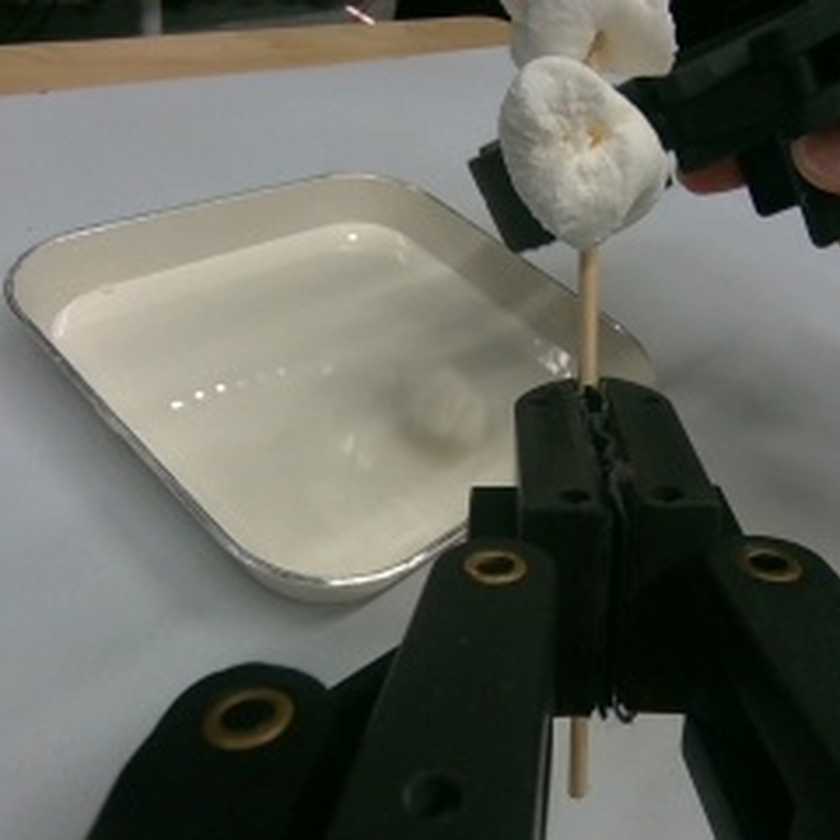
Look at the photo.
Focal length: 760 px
Query: Someone directly in front of the camera, looking back at it, wants to face the white marshmallow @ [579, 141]. Should they turn right or left?
Result: left
Query: Is the white marshmallow most distant from the left or right edge of the photo?
Result: left
